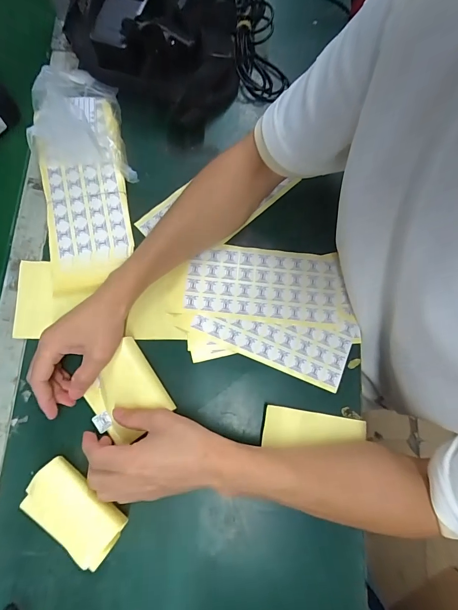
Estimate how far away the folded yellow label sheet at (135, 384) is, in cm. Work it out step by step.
Edge pixels: (124, 337), (171, 410)
True span ≈ 9.5 cm
Span in the image = √((171 - 124)² + (410 - 337)²) = 87 px
Focal length ≈ 330 px
Depth = focal length · true span / span in the image = 330 · 9.5 / 87 = 36.0 cm
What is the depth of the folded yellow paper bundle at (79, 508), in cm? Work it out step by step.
Edge pixels: (33, 476), (111, 549)
True span ≈ 10.8 cm
Span in the image = √((111 - 33)² + (549 - 476)²) = 107 px
Depth = focal length · true span / span in the image = 330 · 10.8 / 107 = 33.3 cm
